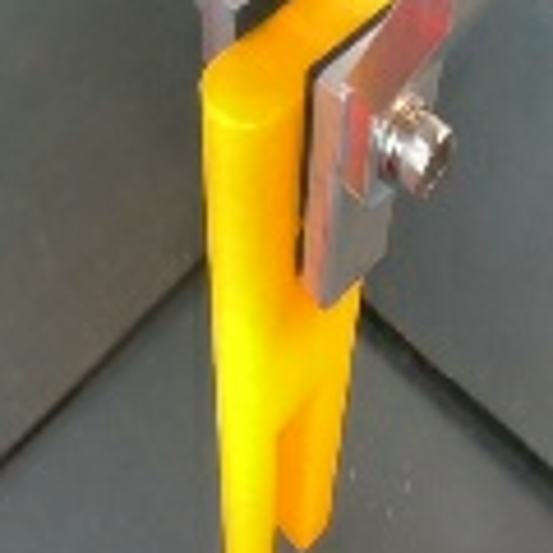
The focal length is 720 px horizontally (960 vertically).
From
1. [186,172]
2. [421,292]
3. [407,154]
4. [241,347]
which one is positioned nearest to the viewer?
[407,154]

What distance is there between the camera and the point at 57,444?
0.316 m

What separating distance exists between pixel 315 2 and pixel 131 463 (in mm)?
210

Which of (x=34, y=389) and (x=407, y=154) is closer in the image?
(x=407, y=154)

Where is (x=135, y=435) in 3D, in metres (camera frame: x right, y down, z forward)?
(-0.063, 0.054, 0.319)

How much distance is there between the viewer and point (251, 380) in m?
0.166

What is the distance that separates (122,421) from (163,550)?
53mm

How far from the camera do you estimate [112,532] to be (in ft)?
0.970

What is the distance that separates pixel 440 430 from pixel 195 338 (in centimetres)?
11.9

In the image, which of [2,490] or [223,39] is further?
[2,490]

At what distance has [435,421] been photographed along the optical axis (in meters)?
0.325

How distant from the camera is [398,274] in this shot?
340 millimetres

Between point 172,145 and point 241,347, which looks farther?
point 172,145

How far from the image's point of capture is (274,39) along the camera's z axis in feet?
0.444

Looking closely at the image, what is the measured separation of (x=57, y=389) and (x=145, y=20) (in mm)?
135

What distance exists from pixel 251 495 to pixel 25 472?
0.156m

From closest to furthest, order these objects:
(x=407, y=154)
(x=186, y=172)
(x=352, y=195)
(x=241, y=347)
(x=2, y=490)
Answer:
(x=407, y=154)
(x=352, y=195)
(x=241, y=347)
(x=2, y=490)
(x=186, y=172)

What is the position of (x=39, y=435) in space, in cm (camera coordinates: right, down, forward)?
(-10.7, 5.4, 31.8)

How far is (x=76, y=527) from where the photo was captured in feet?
0.974

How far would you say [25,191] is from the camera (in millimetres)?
312

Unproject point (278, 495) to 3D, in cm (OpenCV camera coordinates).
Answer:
(0.1, 5.3, 22.9)

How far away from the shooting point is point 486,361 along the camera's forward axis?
31.8cm

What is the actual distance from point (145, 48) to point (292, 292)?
8.47 inches
